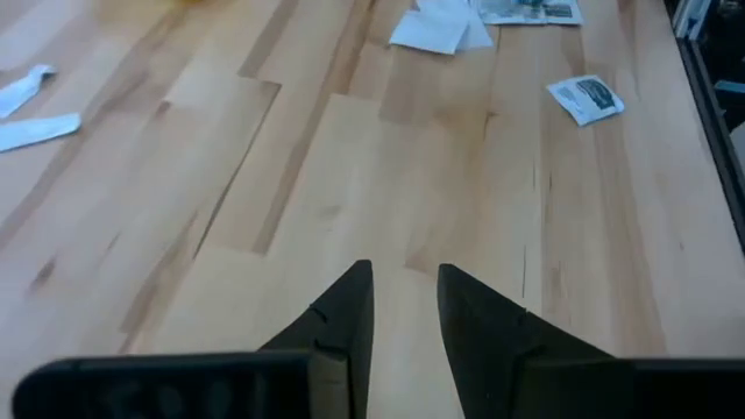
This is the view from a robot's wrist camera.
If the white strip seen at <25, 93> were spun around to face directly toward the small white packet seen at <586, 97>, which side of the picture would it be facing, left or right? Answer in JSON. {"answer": "right"}
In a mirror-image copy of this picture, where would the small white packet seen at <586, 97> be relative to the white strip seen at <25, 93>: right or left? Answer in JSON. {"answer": "left"}
